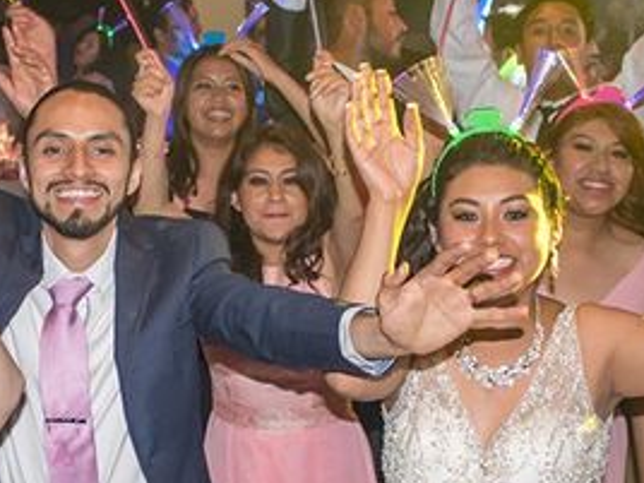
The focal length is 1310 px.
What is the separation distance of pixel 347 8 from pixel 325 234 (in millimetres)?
2222

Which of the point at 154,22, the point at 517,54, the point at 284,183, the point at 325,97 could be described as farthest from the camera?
the point at 154,22

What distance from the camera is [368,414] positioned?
409 centimetres

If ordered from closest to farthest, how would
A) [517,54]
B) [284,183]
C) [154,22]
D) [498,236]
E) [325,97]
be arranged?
[498,236] → [325,97] → [284,183] → [517,54] → [154,22]

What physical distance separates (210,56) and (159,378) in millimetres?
1969

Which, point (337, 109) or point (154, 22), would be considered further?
point (154, 22)

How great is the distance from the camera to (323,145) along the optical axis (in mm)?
4056

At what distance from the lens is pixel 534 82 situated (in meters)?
3.36

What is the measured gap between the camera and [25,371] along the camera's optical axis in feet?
8.30

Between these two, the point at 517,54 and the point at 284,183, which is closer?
the point at 284,183

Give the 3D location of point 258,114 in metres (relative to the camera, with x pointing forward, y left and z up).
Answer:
(4.50, 0.22, 0.43)

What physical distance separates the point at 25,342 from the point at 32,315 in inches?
2.2

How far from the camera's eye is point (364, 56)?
589 centimetres

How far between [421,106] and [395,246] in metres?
0.87

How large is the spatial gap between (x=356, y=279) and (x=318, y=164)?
4.08 ft

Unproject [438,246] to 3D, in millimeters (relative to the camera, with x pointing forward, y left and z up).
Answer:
(2604, -226, -11)

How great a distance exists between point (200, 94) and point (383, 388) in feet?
6.30

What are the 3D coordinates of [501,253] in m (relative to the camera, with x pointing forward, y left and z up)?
(2.48, -0.33, -0.02)

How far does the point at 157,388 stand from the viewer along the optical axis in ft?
8.25

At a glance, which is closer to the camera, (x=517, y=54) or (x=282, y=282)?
(x=282, y=282)

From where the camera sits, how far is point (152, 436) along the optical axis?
2500 millimetres

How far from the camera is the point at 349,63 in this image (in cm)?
566

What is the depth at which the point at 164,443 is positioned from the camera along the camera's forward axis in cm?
251
